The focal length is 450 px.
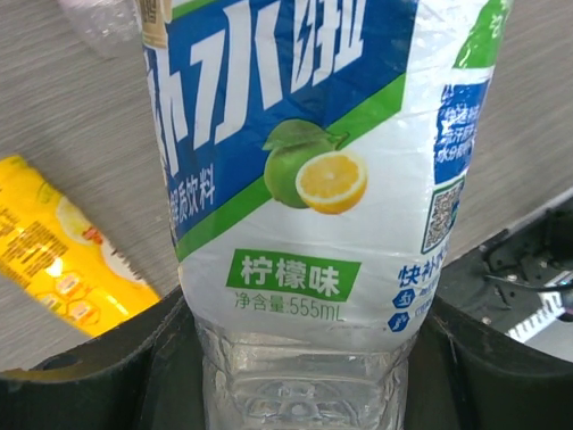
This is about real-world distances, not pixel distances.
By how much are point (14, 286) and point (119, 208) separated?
100 mm

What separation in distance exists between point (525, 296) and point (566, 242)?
0.076 m

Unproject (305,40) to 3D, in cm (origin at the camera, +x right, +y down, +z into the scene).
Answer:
(0.3, -2.5, 6.3)

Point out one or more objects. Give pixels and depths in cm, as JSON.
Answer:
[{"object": "blue-white label", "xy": [315, 118], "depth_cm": 6.7}]

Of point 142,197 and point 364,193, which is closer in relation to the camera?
point 364,193

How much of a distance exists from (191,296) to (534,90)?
1.694 ft

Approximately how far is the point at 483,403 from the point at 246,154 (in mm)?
52

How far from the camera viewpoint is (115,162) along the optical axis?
38.1 cm

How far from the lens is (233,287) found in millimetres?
84

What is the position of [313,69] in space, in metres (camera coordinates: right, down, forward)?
(0.004, -0.021, 0.065)

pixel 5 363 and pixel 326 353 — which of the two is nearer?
pixel 326 353

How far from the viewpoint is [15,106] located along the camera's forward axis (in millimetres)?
363

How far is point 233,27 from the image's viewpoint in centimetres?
6.5

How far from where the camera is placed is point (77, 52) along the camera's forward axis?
37.3cm

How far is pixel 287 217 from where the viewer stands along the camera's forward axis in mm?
75

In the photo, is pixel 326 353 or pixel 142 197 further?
pixel 142 197

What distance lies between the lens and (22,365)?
0.367 m

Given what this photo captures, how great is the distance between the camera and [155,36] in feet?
0.232
